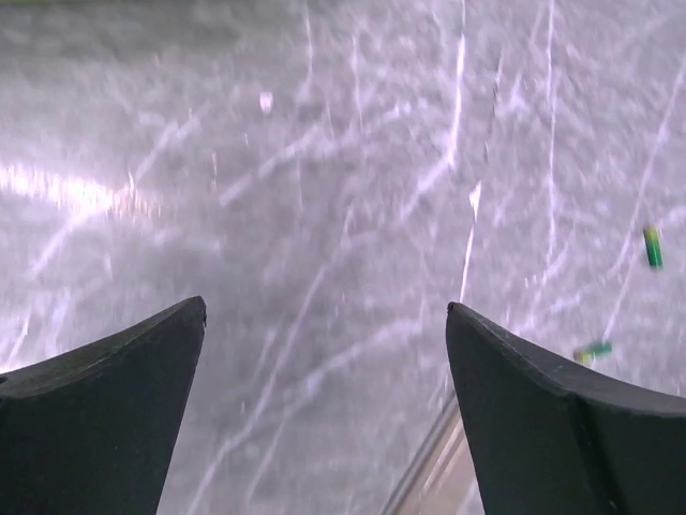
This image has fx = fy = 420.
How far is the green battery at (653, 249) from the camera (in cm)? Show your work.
True span ≈ 4.4 cm
Opposite edges: (650, 226), (656, 268)
Span in the image = √((656 − 650)² + (268 − 226)²) = 42 px
Depth = focal length × true span ÷ span in the image = 420 × 4.4 ÷ 42 = 44.0 cm
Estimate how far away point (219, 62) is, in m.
0.25
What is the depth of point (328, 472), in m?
0.29
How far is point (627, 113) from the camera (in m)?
0.41
